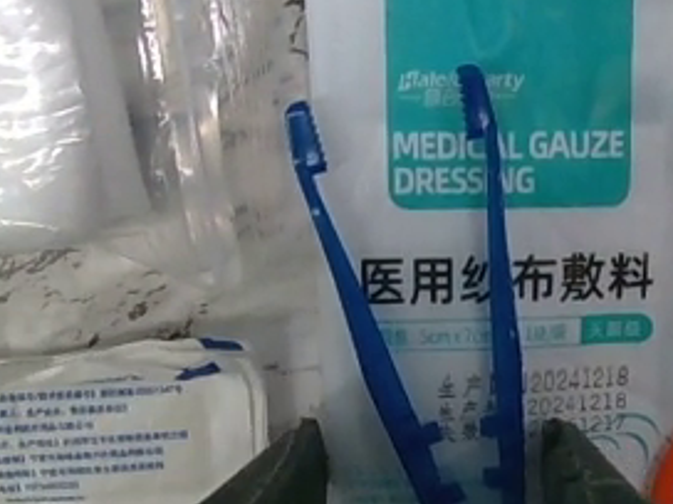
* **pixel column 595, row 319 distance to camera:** 0.145m.
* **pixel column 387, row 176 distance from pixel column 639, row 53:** 0.041m.
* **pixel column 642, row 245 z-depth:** 0.143m.
